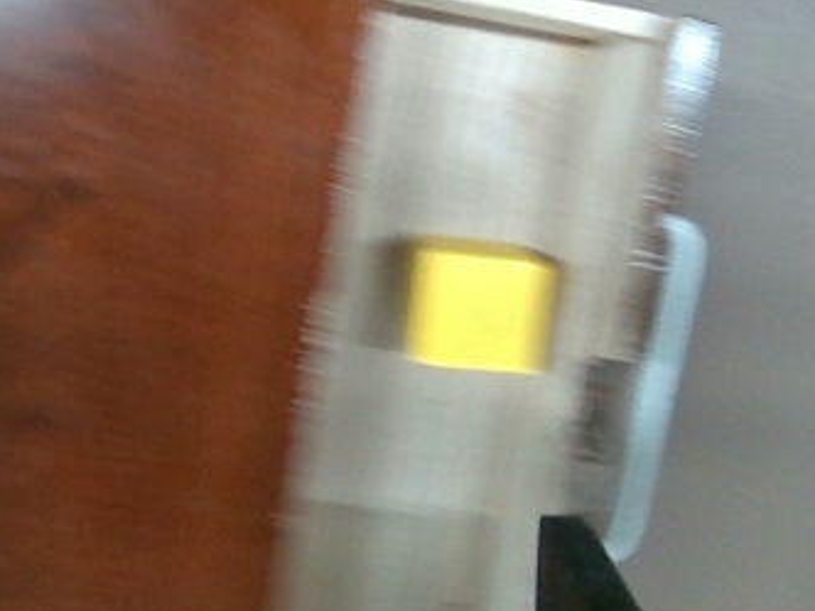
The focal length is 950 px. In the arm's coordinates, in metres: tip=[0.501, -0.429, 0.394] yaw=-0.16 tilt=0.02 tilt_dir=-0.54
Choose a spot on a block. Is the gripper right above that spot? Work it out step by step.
Block: pixel (477, 303)
Where the gripper would land: (278, 322)
Offset right in the picture ~ 0.084 m
Offset up in the picture ~ -0.005 m
Picture right, in the arm's axes = (cos(yaw), sin(yaw)) = (cos(-0.16), sin(-0.16)) = (0.987, -0.159)
Picture up, in the arm's axes = (-sin(yaw), cos(yaw)) = (0.159, 0.987)
Move = offset right * picture right + offset up * picture up = 0.084 * (0.987, -0.159) + (-0.005) * (0.159, 0.987) = (0.082, -0.018) m
Goal = tip + move = (0.501, -0.429) + (0.082, -0.018) = (0.583, -0.447) m
Length of the move = sqrt(0.082**2 + (-0.018)**2) = 0.084 m
Lined up (within 0.02 m)? 0.084 >= 0.02, so no
